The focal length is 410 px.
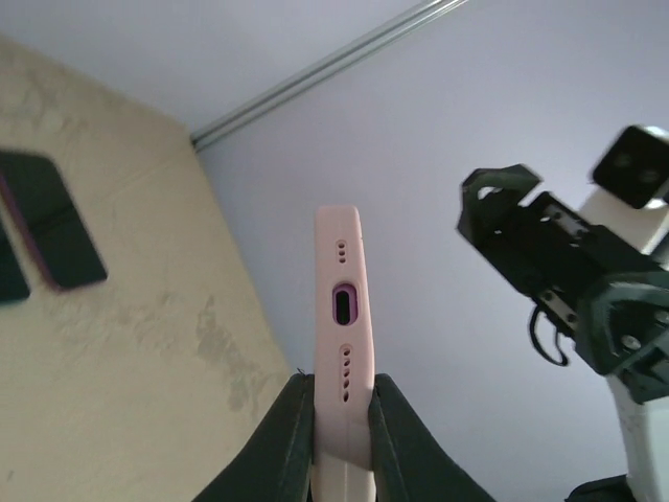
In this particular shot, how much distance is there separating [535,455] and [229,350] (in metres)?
0.598

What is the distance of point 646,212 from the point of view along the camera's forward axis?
0.847 ft

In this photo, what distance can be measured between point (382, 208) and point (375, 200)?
21mm

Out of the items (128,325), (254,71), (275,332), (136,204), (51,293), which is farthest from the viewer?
(275,332)

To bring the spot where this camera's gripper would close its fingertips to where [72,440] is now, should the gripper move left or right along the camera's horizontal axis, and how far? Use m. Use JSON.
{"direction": "left", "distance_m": 0.217}

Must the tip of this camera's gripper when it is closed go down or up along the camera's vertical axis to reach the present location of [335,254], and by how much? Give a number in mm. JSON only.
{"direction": "up", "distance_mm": 33}

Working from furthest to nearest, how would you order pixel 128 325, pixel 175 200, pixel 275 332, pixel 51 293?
pixel 275 332
pixel 175 200
pixel 128 325
pixel 51 293

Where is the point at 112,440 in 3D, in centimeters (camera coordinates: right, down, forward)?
(-20.1, 17.0, 36.4)

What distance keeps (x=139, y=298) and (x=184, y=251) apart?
0.143m

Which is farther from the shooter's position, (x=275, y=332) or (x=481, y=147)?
(x=275, y=332)

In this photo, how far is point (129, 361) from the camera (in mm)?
422

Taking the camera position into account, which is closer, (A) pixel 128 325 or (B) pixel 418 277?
(A) pixel 128 325

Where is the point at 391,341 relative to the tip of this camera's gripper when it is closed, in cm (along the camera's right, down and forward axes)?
(10.7, 14.1, 70.5)

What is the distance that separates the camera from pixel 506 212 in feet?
0.950

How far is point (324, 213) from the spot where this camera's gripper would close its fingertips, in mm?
44

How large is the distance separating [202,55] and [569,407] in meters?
0.873

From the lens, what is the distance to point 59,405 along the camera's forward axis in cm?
33.3

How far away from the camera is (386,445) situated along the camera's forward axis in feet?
0.204

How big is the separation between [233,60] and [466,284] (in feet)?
1.884

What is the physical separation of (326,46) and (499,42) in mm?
321

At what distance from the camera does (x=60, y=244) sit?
1.299 ft

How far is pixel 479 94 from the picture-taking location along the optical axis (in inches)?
29.96

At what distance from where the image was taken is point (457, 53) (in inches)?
30.18

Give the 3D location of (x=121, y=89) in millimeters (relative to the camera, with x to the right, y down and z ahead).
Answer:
(-331, -252, 626)

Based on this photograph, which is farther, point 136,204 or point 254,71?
point 254,71

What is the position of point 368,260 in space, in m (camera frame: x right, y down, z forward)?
(0.064, 0.017, 0.807)

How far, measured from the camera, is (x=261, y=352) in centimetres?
69.5
